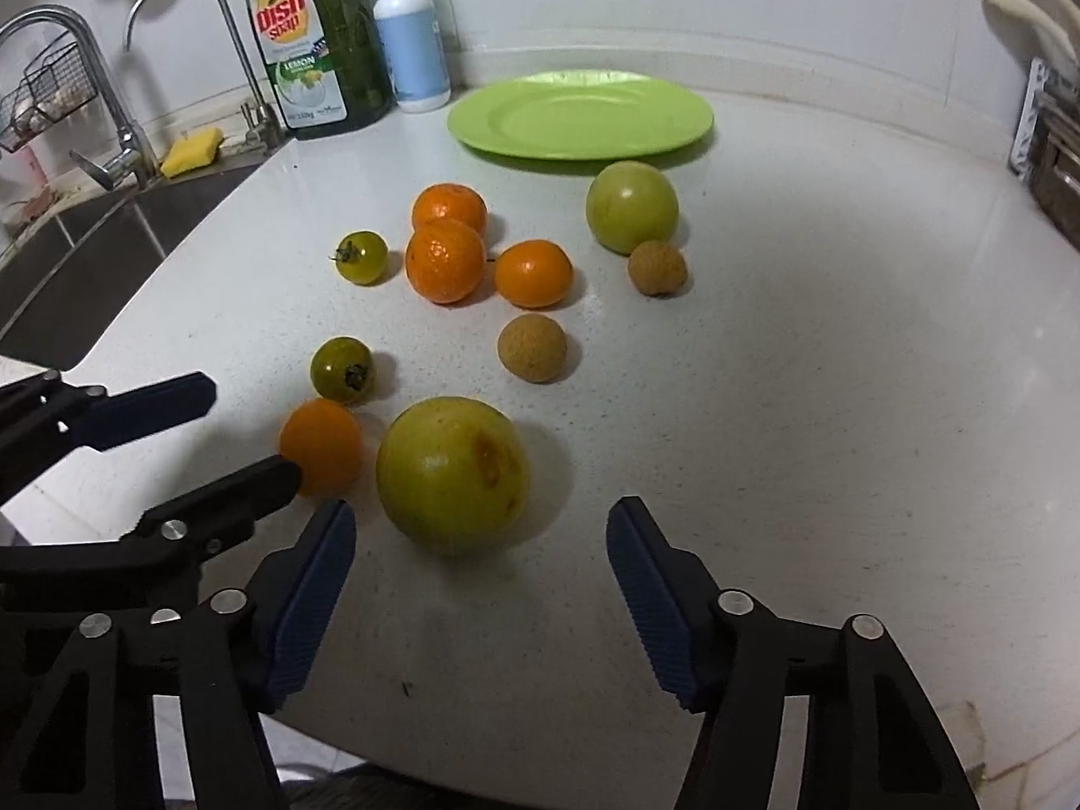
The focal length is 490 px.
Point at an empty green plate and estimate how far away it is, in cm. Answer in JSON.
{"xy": [582, 115], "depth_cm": 38.1}
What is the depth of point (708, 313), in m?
0.215
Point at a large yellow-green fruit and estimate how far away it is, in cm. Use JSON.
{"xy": [452, 474], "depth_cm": 13.1}
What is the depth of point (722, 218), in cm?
26.3
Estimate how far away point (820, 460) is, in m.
0.156
